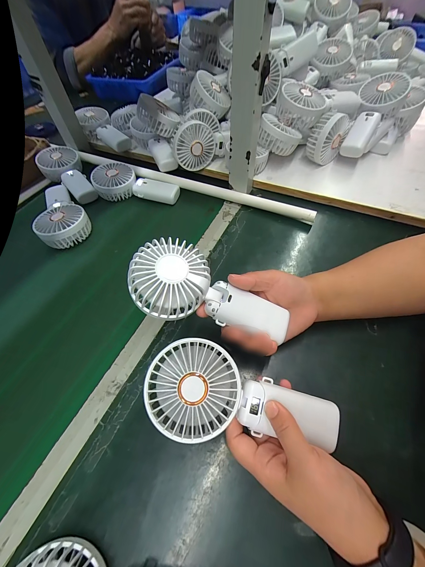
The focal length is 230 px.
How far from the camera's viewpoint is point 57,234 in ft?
1.285

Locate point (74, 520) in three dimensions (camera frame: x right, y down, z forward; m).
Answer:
(-0.130, 0.223, 0.220)

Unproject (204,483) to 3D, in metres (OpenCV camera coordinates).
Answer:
(-0.008, 0.201, 0.235)

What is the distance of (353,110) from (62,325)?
67.9cm

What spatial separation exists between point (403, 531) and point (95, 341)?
14.36 inches

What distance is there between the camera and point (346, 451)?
244 millimetres

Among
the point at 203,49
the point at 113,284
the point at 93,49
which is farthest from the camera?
the point at 93,49

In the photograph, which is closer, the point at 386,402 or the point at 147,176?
the point at 386,402

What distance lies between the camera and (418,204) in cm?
42.0

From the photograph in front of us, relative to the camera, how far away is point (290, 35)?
0.510m

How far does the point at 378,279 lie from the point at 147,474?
337 mm

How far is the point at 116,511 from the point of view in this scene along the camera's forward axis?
22.3 centimetres

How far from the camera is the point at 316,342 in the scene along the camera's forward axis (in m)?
0.312

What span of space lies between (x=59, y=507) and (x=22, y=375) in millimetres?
173

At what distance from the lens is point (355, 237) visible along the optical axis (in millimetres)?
418

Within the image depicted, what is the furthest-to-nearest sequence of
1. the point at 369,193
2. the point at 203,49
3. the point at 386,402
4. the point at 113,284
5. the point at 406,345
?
the point at 203,49, the point at 369,193, the point at 113,284, the point at 406,345, the point at 386,402

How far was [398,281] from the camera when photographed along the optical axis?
11.01 inches

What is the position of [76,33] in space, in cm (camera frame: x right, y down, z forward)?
(-53.6, -98.6, 91.8)

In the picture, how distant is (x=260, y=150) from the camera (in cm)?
46.7

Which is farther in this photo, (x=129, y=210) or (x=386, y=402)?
(x=129, y=210)

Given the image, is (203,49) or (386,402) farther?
(203,49)

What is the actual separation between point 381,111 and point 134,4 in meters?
0.795

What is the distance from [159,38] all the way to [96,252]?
0.891 m
